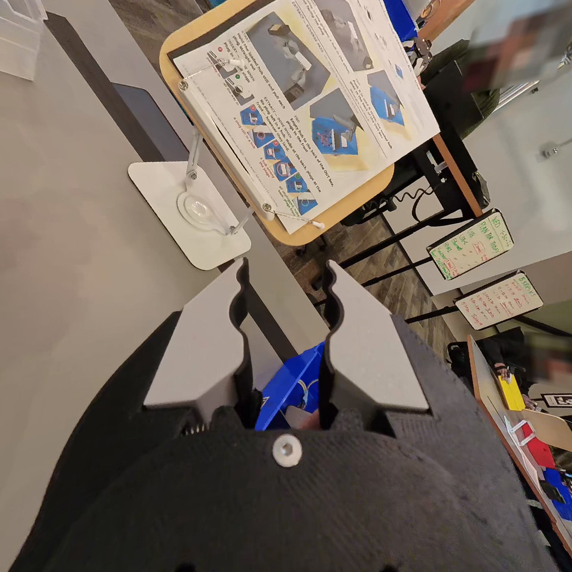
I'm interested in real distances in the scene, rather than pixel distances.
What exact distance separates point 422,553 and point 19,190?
0.473 metres

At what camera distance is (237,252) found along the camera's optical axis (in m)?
0.511

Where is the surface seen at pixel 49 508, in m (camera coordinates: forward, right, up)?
(0.045, -0.044, -0.042)

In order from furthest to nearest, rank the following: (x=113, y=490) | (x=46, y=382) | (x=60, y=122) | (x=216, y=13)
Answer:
(x=60, y=122) → (x=216, y=13) → (x=46, y=382) → (x=113, y=490)

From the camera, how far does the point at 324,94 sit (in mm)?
359

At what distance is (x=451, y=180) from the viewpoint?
123.8cm

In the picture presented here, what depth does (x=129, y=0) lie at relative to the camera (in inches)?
71.76

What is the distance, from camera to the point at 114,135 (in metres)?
0.423

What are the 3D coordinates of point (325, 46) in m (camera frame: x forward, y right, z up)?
(0.357, 0.058, 0.357)

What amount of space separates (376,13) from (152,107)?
18.33 inches

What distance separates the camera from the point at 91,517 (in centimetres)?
4.1

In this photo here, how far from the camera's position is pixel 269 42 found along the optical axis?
34.4 cm

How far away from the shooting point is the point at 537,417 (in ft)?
5.676

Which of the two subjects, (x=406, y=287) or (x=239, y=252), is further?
(x=406, y=287)

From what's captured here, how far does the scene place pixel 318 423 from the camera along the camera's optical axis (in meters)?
0.311

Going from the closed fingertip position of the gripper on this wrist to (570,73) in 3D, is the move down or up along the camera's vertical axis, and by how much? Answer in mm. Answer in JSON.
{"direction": "up", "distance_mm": 2352}

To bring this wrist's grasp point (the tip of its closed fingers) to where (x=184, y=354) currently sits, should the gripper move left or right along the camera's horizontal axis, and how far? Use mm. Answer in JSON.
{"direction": "left", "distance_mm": 32}

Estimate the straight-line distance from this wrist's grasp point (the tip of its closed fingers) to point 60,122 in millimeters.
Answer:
472

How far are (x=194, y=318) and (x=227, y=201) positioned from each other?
51.9cm

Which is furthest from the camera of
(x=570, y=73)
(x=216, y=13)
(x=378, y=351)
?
(x=570, y=73)

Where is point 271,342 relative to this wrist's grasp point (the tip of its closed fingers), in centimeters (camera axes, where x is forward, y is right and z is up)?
(33.4, -2.9, -12.9)

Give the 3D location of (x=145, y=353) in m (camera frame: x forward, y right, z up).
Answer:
(0.075, -0.044, -0.021)

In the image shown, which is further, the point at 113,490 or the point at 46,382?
the point at 46,382

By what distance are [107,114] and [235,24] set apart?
0.270 meters

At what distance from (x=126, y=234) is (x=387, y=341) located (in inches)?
16.39

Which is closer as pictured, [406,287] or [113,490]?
[113,490]

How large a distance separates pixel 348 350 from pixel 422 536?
0.043 metres
